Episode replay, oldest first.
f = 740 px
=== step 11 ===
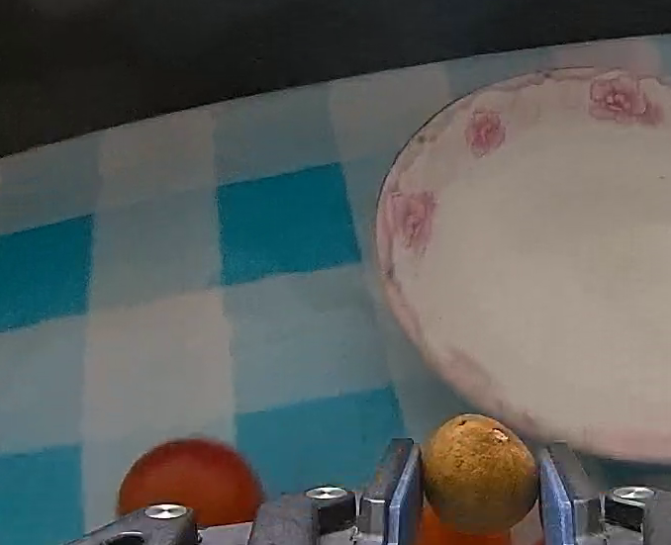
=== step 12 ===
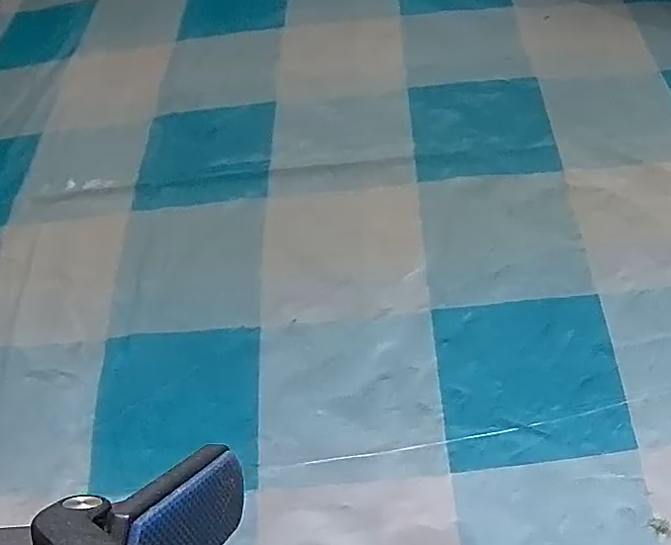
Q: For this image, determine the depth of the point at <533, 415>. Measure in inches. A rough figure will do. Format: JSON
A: {"result_in": 8}
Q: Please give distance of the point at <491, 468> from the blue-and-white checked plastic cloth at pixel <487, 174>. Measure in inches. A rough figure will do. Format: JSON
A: {"result_in": 5}
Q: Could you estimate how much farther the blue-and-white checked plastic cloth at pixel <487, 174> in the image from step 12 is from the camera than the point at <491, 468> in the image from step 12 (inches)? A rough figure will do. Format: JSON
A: {"result_in": 3}
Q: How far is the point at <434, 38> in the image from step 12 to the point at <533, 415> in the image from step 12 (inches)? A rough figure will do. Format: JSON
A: {"result_in": 8}
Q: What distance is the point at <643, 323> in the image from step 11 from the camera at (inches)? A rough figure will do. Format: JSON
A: {"result_in": 10}
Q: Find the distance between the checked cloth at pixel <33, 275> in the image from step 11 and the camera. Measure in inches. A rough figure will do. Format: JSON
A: {"result_in": 12}
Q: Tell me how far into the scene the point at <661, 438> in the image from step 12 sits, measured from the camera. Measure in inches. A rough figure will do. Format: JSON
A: {"result_in": 8}
